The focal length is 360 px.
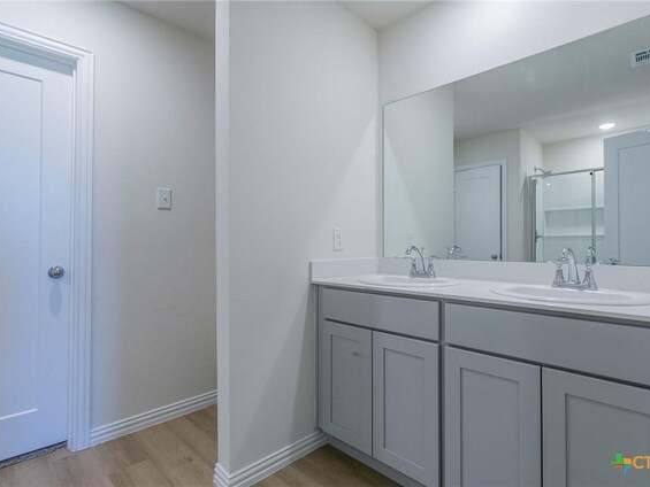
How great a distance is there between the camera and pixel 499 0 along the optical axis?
5.56ft

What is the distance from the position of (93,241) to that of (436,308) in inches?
69.2

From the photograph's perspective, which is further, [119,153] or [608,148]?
[119,153]

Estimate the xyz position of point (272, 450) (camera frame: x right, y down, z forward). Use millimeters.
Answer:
(-245, 971, 1676)

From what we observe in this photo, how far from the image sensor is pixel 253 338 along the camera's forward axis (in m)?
1.63

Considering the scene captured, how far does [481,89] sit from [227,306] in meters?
1.64

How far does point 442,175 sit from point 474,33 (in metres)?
0.73

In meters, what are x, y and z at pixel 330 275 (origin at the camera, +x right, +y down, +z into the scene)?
(0.03, 0.17, 1.92)

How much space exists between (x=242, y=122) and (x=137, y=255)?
3.44ft

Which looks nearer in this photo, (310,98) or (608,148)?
(608,148)

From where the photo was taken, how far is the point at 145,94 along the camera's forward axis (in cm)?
211

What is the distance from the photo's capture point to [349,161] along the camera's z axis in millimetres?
2070

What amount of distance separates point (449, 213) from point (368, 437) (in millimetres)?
1203

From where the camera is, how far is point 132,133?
2.06 m

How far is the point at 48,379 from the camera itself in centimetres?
187

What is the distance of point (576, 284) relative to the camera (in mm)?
1384

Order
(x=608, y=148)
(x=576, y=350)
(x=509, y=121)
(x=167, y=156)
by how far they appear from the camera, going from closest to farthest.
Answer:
(x=576, y=350)
(x=608, y=148)
(x=509, y=121)
(x=167, y=156)

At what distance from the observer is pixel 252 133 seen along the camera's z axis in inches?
64.0

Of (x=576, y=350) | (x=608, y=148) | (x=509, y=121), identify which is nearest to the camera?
(x=576, y=350)

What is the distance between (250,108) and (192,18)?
3.29 feet

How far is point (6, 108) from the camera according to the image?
69.2 inches

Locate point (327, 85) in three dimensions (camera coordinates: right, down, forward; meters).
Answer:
(0.02, -0.87, 1.95)
